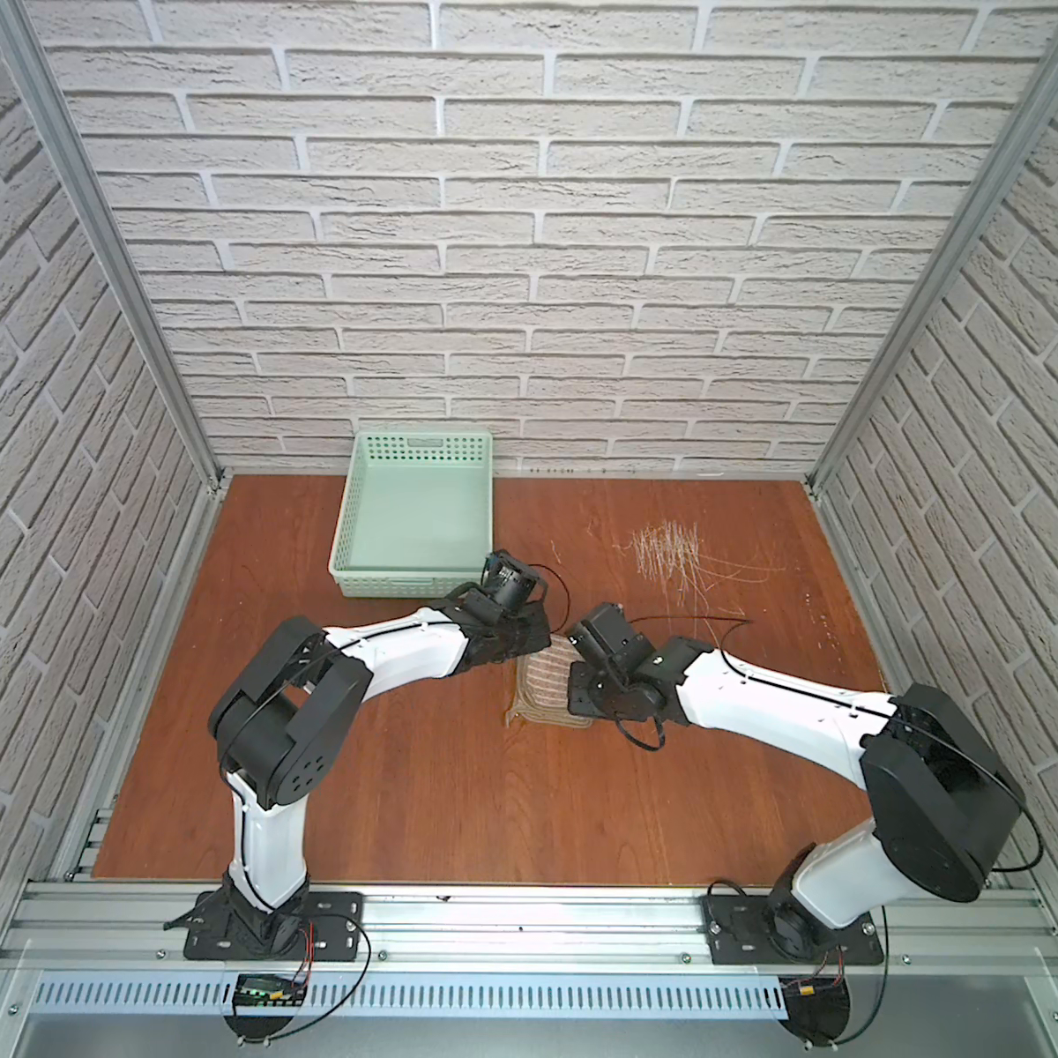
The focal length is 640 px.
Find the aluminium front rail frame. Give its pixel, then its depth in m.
(487, 950), 0.761 m
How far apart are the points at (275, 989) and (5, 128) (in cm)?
102.5
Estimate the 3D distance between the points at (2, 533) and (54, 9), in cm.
59.4
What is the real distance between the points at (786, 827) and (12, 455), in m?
1.055
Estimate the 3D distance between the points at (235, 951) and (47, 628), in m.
0.456
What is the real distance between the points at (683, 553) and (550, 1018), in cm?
70.5
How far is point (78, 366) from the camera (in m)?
0.861
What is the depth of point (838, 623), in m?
1.029
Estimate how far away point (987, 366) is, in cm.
85.9
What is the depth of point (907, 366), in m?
1.025
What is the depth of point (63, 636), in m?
0.839
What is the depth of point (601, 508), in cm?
118.9
